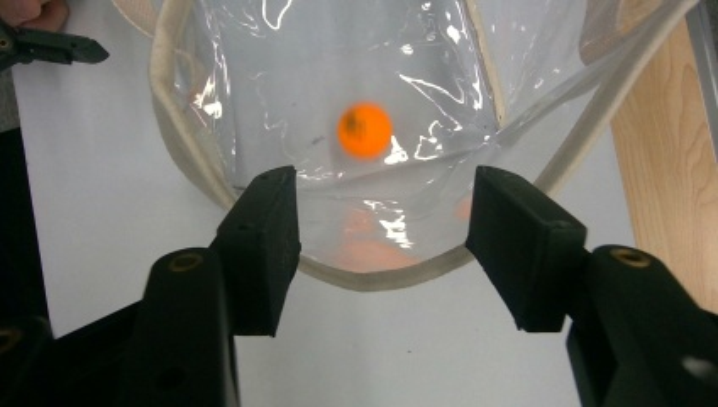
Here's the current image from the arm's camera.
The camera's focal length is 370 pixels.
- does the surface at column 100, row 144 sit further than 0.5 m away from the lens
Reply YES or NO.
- NO.
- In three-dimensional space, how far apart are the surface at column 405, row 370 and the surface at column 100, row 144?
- I'd say 0.322 m.
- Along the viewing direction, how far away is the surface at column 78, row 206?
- Depth: 0.311 m.
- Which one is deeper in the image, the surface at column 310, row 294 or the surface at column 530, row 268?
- The surface at column 310, row 294.
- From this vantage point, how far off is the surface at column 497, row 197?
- Depth: 0.092 m.
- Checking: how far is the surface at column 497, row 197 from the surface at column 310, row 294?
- Straight line: 0.242 m.
